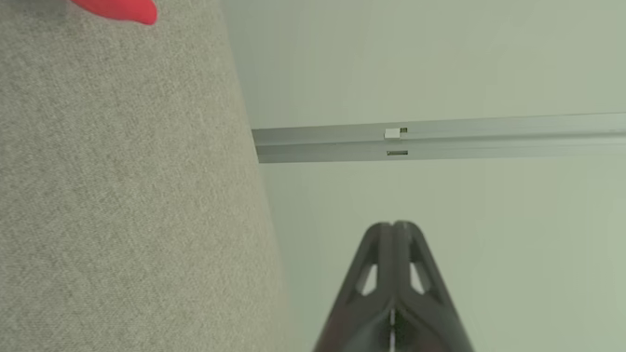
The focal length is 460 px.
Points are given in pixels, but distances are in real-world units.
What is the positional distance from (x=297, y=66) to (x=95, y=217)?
0.524m

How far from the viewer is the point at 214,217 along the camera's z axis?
0.319 m

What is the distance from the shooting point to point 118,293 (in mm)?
218

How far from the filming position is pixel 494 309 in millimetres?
825

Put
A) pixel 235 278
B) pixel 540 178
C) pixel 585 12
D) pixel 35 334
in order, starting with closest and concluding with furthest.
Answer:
pixel 35 334
pixel 235 278
pixel 585 12
pixel 540 178

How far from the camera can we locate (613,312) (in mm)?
767

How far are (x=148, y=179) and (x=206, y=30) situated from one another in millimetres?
133

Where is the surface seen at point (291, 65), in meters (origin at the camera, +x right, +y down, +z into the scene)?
(-0.029, -0.162, 0.698)

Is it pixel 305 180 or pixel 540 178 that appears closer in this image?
pixel 540 178

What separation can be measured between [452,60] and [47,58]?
546 mm

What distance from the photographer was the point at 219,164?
33.6cm

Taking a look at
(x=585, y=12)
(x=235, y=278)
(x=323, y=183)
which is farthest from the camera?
(x=323, y=183)

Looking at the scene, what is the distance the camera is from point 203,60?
322 mm

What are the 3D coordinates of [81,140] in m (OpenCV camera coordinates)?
(-0.094, -0.014, 0.203)

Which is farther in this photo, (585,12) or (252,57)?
(252,57)

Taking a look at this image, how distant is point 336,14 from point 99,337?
1.770ft

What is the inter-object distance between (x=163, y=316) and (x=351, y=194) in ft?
1.817

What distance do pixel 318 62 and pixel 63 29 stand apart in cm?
50.9

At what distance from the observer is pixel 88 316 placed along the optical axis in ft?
0.655

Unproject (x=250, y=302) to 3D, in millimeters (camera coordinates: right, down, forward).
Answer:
(-50, 102, 372)

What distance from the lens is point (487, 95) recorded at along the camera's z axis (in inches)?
25.38

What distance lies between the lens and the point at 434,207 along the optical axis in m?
0.756
